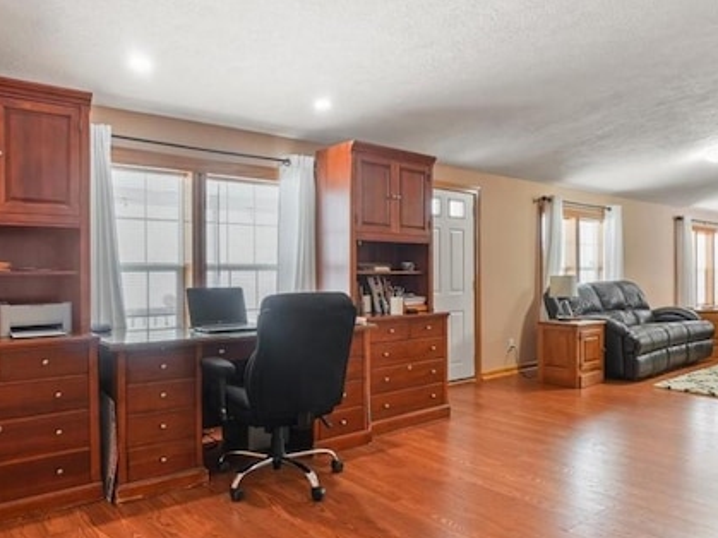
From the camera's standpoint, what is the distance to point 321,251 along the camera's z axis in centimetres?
437

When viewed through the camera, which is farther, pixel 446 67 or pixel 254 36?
pixel 446 67

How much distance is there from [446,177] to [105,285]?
3.60 metres

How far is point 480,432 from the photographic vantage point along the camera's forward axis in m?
4.06

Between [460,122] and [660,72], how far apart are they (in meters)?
1.41

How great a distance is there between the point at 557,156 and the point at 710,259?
6207 mm

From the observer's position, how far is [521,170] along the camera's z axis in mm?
6103

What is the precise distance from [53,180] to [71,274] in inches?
20.7

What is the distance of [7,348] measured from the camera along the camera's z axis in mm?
2470

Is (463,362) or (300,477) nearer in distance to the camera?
(300,477)

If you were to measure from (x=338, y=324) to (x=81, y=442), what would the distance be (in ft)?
4.82

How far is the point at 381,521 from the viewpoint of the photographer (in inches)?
101

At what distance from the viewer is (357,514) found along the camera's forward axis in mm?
2633

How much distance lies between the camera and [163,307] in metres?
3.71

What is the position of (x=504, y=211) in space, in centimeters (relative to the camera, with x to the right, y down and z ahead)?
(166, -66, 631)

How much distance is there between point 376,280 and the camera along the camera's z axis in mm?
4399

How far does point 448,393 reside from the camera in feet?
16.3

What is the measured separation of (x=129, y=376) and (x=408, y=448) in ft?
6.30

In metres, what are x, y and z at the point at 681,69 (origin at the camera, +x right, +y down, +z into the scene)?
(2.19, -1.36, 3.83)

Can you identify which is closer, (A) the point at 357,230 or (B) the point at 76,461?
(B) the point at 76,461

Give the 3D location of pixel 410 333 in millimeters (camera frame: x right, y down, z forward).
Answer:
(395, 507, 4256)

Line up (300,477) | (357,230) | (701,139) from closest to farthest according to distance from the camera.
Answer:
(300,477) → (357,230) → (701,139)

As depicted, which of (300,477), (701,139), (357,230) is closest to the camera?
(300,477)
